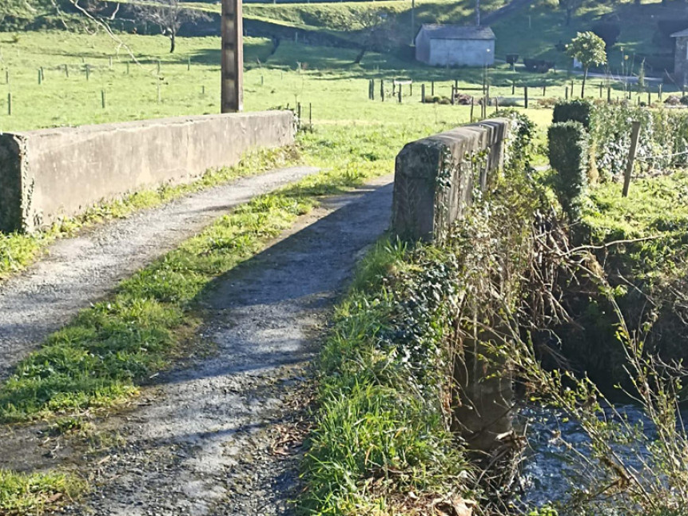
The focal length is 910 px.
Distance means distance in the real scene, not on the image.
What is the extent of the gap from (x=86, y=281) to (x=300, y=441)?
369 cm

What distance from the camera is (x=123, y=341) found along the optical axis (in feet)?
21.7

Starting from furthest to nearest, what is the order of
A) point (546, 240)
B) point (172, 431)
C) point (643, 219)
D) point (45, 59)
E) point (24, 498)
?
point (45, 59)
point (643, 219)
point (546, 240)
point (172, 431)
point (24, 498)

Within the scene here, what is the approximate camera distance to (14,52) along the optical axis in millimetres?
54106

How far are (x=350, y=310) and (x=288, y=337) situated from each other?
0.59m

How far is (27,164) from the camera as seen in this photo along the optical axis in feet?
29.3

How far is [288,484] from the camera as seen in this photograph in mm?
4813

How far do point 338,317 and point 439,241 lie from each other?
180 cm

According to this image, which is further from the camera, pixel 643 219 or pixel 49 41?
pixel 49 41

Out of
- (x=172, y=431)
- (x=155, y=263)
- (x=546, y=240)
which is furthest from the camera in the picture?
(x=546, y=240)

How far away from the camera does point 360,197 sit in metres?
13.0

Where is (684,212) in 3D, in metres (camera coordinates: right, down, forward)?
(5.56, -0.75, 14.82)

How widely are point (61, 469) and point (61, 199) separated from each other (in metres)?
5.49

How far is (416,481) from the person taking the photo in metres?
4.94

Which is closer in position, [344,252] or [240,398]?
[240,398]

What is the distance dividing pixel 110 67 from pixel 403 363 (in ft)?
159

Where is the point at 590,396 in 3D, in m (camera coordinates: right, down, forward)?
(1.46, 0.82, 5.35)

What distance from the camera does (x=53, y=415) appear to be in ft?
17.9

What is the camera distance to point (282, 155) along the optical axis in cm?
1708

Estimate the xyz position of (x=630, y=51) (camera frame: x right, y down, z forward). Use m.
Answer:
(22.81, -16.47, 72.39)

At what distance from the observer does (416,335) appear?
676 cm

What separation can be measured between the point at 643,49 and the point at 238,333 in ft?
242

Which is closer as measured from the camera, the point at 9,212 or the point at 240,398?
the point at 240,398
